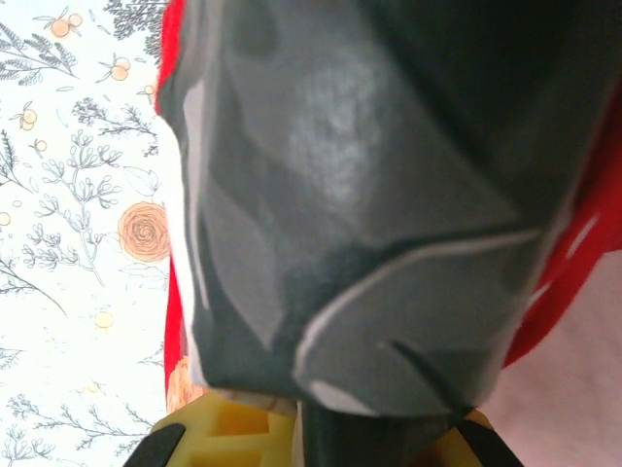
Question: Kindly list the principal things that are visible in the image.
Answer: Dark grey item, red material, botanical-print surface, yellow gripper parts

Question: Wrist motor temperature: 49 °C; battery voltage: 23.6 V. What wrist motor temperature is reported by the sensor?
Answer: 49 °C

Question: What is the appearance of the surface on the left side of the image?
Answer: It is a white surface printed with grey plant sprigs, an orange flower and small orange fruit-like shapes.

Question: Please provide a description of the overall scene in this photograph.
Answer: A dark grey item with lighter grey curved markings fills most of the view and is held close to the camera, with red material visible around it. Yellow and black gripper parts appear at the bottom edge. To the left is a white surface with a botanical print, and a pinkish area is visible at the lower right.

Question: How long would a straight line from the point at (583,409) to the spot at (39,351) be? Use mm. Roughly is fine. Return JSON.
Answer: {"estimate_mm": 314}

